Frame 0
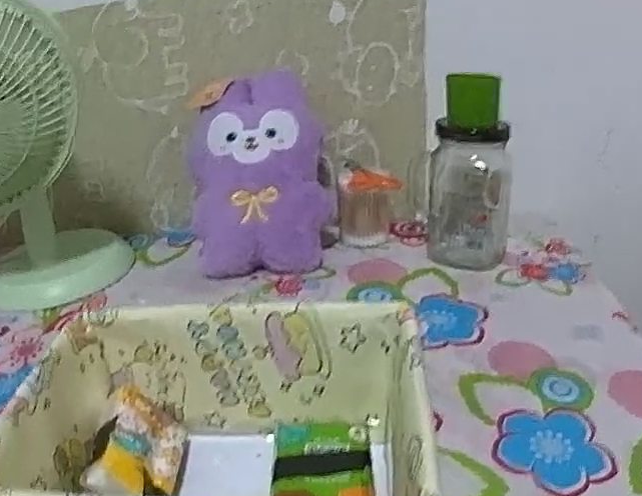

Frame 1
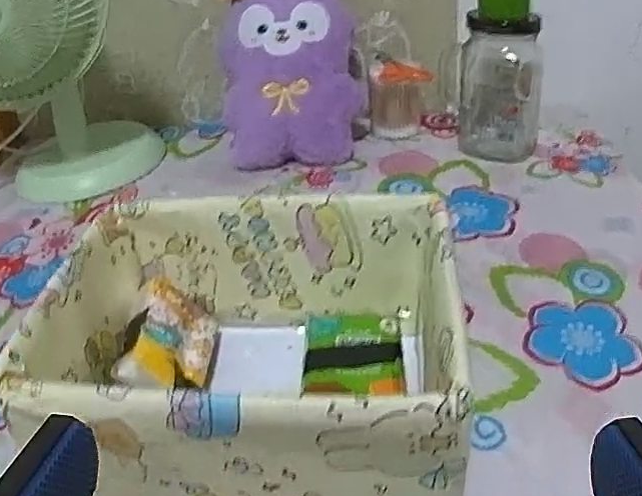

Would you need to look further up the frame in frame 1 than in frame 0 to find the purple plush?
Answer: Yes
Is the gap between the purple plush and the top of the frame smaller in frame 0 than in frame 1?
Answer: No
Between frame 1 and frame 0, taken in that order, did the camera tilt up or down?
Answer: Up
